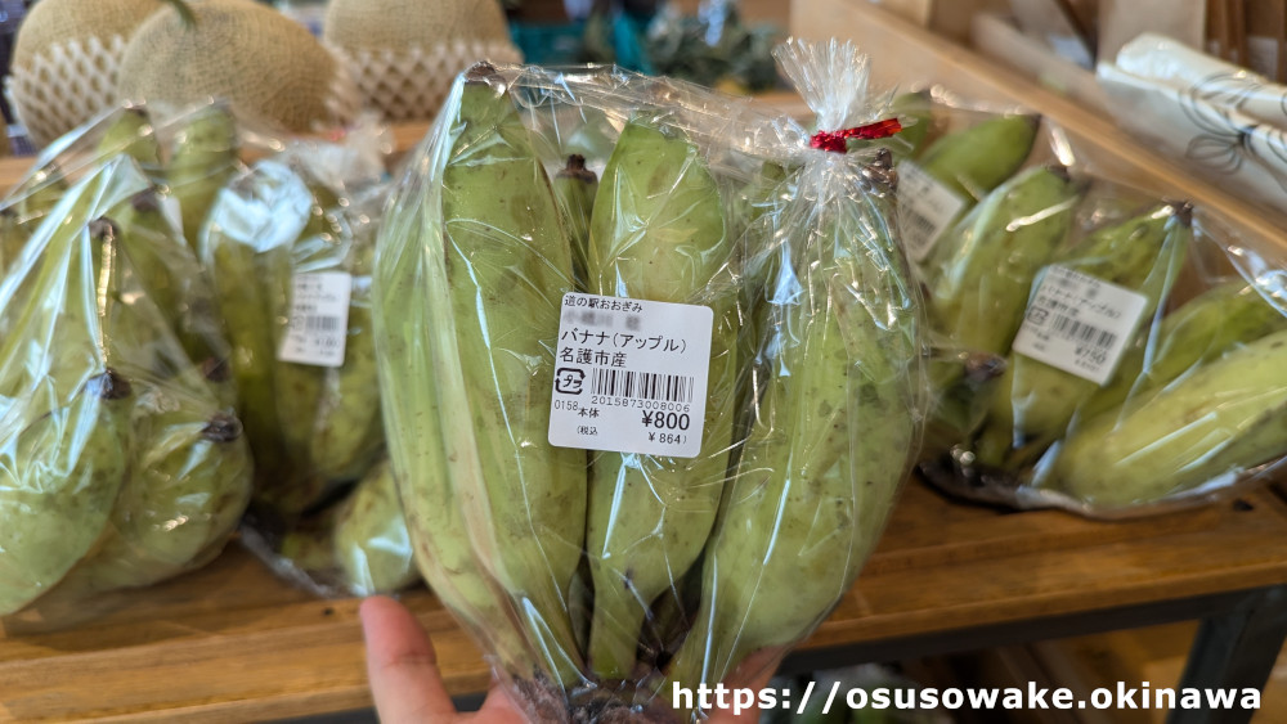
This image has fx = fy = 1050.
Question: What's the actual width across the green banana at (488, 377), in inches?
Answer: 1.6 inches

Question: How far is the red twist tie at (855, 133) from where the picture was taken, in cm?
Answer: 27.3 centimetres

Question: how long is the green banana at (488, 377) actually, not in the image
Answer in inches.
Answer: 5.9 inches

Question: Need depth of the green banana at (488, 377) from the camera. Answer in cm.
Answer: 25.8 centimetres

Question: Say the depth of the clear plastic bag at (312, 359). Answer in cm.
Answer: 34.0 centimetres

